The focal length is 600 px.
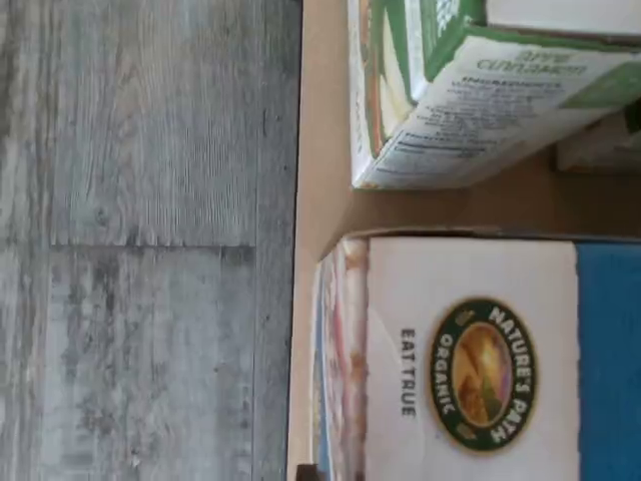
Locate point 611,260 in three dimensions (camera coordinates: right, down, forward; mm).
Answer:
(57, 2, 123)

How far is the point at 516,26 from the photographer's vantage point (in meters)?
0.125

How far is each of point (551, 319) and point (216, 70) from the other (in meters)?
0.340

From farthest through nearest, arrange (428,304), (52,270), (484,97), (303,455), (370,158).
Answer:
(52,270) > (303,455) > (370,158) > (484,97) > (428,304)

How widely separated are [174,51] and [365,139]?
20.7 centimetres

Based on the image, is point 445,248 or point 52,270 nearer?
point 445,248

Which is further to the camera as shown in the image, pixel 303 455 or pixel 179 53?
pixel 179 53

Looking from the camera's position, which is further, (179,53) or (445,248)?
(179,53)

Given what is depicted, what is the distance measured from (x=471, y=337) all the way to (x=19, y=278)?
35.5 cm

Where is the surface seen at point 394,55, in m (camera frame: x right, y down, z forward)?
(0.021, -0.062, 0.193)

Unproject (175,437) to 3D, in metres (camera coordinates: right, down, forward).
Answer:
(-0.098, 0.119, 0.389)

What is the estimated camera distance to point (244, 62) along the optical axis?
1.347 feet

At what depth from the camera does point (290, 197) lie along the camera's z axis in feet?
1.327

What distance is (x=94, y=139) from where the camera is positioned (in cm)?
40.1

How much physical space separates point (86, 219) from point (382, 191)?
0.201 m

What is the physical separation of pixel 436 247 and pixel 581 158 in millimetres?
213

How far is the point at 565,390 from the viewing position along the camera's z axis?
0.396 ft

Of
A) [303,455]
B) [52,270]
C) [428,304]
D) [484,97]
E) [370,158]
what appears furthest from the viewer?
[52,270]

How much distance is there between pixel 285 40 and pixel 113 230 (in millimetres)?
172

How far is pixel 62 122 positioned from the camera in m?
0.401

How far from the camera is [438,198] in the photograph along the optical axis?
32.4cm

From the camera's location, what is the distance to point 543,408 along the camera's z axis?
12.0 cm

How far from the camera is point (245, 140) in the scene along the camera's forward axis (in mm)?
406
